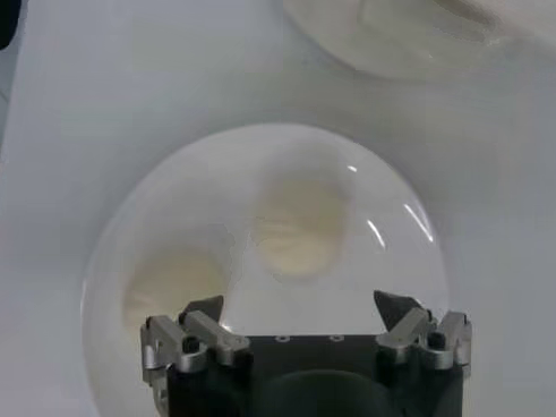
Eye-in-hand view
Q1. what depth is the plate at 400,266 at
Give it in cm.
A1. 34.3 centimetres.

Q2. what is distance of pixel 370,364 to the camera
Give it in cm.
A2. 14.7 centimetres.

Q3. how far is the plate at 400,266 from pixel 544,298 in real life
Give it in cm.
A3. 19.4 centimetres.

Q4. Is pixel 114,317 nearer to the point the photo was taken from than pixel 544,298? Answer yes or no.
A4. Yes.

